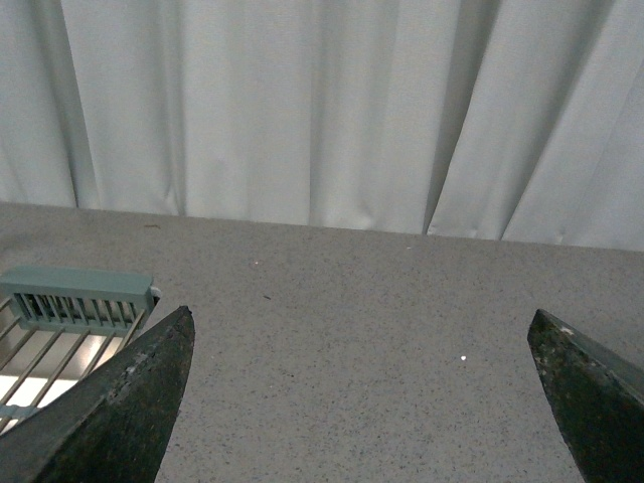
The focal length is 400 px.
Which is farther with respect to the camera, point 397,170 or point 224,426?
point 397,170

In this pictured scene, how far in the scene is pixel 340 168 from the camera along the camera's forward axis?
622 millimetres

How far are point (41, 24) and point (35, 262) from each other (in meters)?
0.32

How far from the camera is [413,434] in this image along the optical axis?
37.5cm

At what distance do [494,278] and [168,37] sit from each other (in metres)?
0.56

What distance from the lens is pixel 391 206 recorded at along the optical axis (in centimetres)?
64.5

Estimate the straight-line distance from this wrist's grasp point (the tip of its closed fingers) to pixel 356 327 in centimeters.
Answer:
39.1

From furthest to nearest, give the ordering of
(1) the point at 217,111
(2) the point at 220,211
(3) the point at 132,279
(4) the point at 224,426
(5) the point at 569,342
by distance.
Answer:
(2) the point at 220,211 > (1) the point at 217,111 > (3) the point at 132,279 > (4) the point at 224,426 > (5) the point at 569,342

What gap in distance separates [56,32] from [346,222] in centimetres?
49.3

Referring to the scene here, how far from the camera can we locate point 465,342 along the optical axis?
1.560 feet

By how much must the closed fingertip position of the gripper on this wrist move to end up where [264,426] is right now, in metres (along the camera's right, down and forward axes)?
(-0.062, 0.145, 0.270)

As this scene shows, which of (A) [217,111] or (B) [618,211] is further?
(B) [618,211]

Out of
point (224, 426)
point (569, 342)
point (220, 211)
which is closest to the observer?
point (569, 342)

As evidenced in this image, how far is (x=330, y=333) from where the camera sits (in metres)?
0.47

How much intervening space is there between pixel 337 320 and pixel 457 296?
6.91 inches

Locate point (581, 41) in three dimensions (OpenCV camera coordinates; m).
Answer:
(0.331, -0.262, 0.507)

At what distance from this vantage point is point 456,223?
2.168 ft

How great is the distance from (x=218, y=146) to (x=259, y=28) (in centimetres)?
17.7

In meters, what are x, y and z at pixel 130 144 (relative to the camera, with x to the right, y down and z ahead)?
(-0.292, -0.158, 0.610)

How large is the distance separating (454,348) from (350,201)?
0.945ft

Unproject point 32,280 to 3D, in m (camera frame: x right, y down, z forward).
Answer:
(-0.347, 0.039, 0.478)

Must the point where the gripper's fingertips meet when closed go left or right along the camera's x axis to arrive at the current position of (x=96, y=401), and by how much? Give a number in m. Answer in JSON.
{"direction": "left", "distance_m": 0.046}

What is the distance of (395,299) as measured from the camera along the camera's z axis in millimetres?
531

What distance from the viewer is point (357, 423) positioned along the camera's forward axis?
38.0cm

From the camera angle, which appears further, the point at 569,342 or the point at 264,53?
the point at 264,53

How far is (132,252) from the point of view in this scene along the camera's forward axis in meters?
0.59

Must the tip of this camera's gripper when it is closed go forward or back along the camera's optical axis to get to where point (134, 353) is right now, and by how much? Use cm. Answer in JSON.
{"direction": "back", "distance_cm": 2.3}
